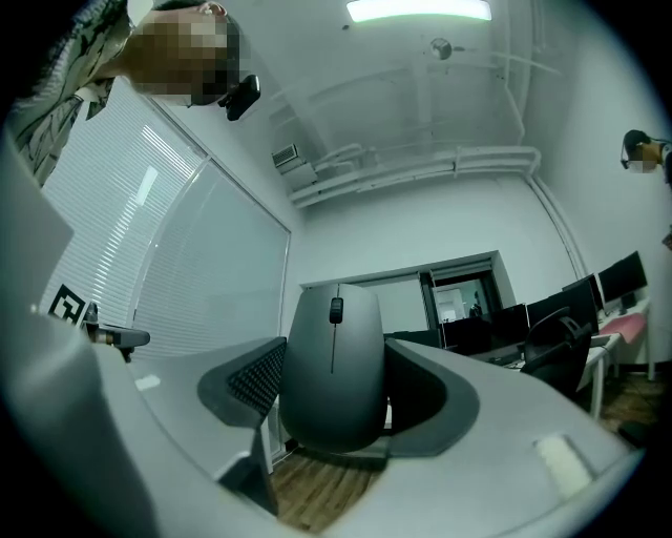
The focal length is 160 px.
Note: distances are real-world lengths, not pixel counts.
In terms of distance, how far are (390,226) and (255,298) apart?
153.2 cm

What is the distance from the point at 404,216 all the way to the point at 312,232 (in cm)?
117.5

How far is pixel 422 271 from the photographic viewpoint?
151.4 cm

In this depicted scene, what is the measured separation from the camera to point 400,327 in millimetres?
1389

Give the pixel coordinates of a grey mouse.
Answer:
[334,364]

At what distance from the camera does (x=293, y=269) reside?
69.43 inches

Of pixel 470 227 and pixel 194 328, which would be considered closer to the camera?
pixel 194 328

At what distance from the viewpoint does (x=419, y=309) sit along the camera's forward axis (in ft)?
4.547

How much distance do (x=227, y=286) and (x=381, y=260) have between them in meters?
1.381

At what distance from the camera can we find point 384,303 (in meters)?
1.533

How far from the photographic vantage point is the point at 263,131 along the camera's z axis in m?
1.479

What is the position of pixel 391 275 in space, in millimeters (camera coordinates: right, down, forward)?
(567, 114, 1593)

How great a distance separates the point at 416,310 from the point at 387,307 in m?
0.277

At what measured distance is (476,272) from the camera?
1364 millimetres

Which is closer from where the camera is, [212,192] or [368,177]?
[212,192]

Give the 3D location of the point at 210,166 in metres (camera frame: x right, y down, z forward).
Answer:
(-0.965, -0.754, 0.908)

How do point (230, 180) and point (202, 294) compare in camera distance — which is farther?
point (230, 180)

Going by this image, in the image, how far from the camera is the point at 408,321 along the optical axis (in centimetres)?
138.3
